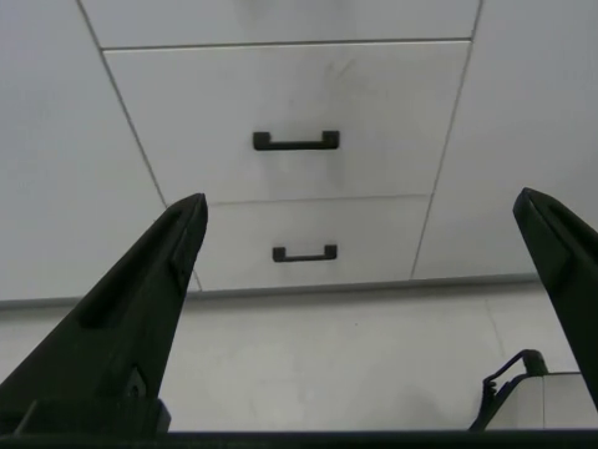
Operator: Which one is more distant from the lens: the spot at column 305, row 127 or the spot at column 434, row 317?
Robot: the spot at column 434, row 317
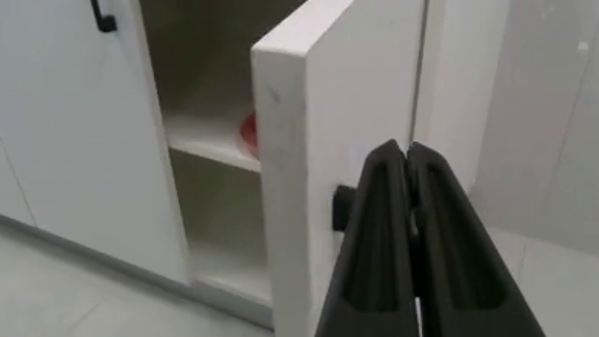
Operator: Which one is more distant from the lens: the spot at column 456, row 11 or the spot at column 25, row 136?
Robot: the spot at column 25, row 136
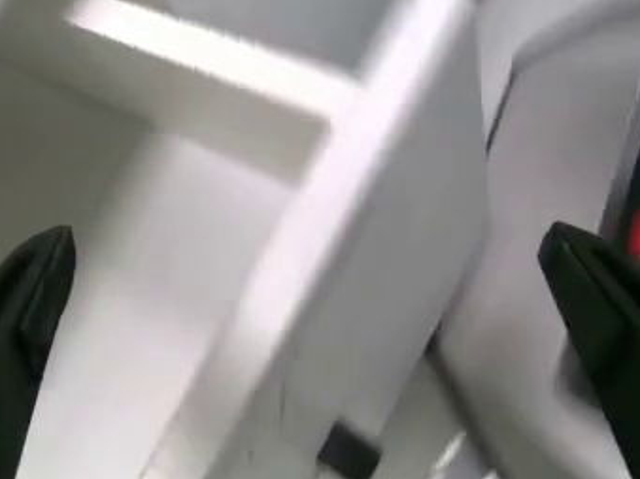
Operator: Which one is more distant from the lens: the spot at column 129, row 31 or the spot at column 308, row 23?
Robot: the spot at column 308, row 23
